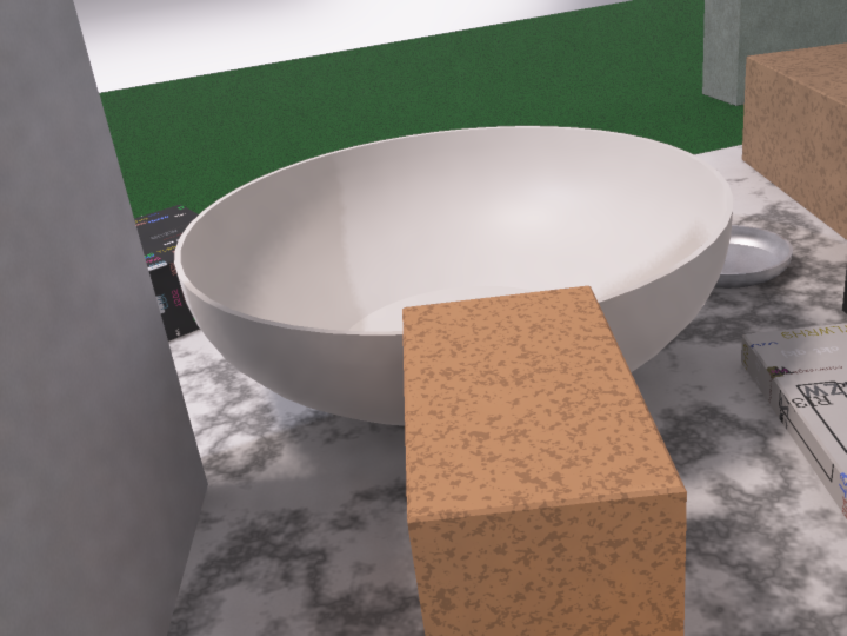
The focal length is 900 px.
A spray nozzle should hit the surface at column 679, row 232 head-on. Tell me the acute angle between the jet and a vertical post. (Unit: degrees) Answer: 58°
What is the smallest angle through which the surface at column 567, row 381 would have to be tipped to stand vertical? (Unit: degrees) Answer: 90°
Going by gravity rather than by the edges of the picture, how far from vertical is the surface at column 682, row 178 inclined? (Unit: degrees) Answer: 7°
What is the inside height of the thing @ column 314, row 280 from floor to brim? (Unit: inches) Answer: 2.5 in
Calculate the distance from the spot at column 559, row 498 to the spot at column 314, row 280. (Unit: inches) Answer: 10.9 in
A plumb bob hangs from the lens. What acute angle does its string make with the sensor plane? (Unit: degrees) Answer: 27°
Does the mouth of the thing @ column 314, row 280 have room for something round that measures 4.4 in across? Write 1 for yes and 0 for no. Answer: 1
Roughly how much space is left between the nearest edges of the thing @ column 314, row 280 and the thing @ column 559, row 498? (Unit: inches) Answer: 0.3 in
